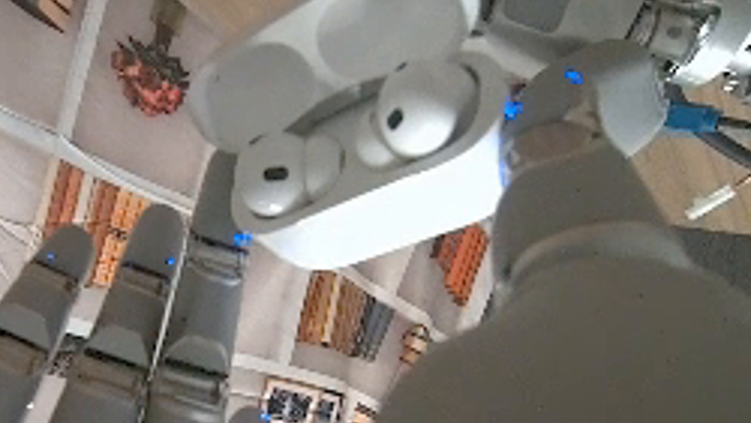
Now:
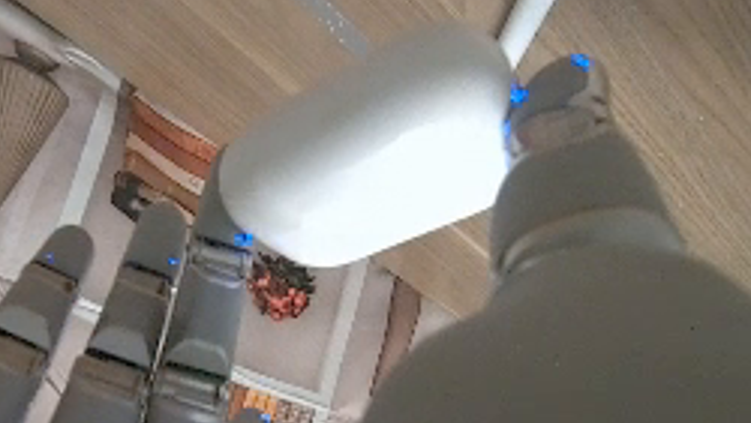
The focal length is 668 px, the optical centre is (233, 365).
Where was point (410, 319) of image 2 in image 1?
hidden
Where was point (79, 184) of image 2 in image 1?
out of view
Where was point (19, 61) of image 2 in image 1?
out of view
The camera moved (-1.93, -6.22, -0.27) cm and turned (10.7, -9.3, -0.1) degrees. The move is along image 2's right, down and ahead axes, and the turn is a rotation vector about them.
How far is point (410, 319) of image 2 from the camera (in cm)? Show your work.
Same point in image 1: hidden, so can't triangulate
Depth ≈ 86.3 cm
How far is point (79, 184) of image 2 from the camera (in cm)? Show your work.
Same point in image 1: out of view, so can't triangulate
Depth ≈ 62.5 cm
